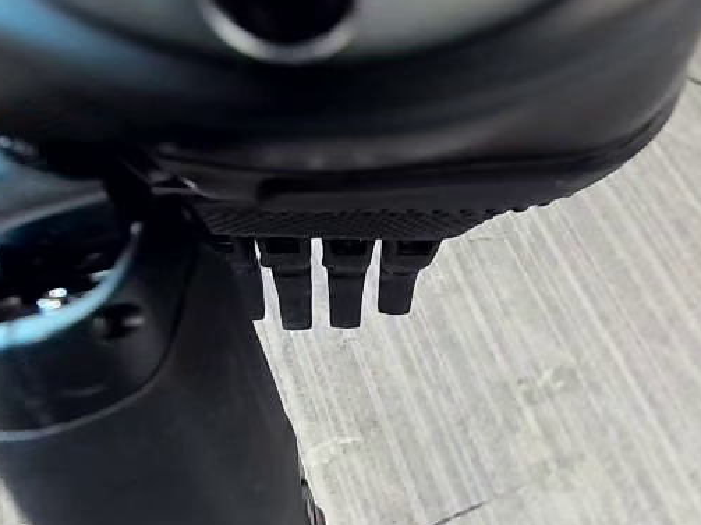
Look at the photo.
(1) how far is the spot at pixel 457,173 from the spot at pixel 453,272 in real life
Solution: 59.1 cm
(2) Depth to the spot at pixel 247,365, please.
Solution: 8.0 cm
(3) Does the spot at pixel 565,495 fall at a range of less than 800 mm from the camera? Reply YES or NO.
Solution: YES
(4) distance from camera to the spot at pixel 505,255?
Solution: 65.3 cm
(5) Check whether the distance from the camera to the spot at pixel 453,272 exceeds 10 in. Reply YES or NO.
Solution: YES
